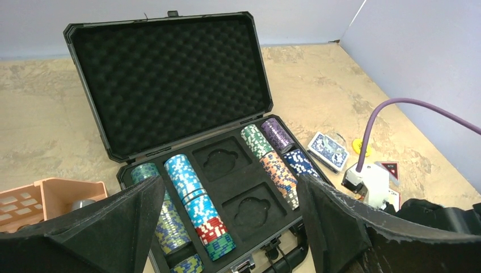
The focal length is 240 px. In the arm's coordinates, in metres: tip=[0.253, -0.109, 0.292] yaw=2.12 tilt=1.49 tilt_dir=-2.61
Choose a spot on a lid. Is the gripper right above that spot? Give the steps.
Lid: pixel (171, 70)
Going straight down, the gripper lands at: (195, 258)
Gap right in the picture ≈ -0.084 m
Gap up in the picture ≈ 0.287 m
Picture right, in the arm's axes = (cos(yaw), sin(yaw)) = (cos(2.12), sin(2.12)) = (-0.522, 0.853)
Picture up, in the arm's axes = (-sin(yaw), cos(yaw)) = (-0.853, -0.522)
Move = gap right × picture right + gap up × picture up = -0.084 × (-0.522, 0.853) + 0.287 × (-0.853, -0.522) = (-0.201, -0.221) m
Goal = tip + move = (0.253, -0.109) + (-0.201, -0.221) = (0.052, -0.330) m
Length of the move = √((-0.201)² + (-0.221)²) = 0.299 m
Lined up (within 0.02 m)? 0.299 ≥ 0.02, so no
